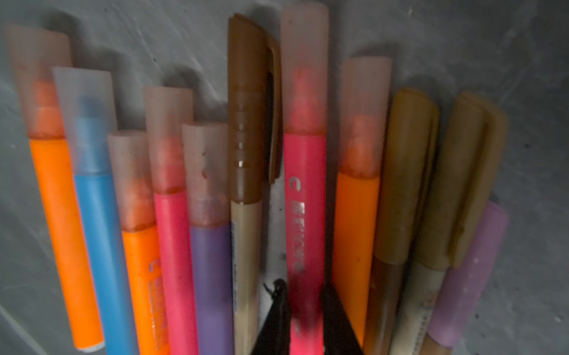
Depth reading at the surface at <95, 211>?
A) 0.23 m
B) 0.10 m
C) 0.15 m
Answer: B
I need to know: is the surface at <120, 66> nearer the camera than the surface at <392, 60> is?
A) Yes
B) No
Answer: B
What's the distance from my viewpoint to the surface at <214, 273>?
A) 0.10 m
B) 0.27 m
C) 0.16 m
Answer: A
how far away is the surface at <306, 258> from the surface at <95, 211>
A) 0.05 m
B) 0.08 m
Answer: B
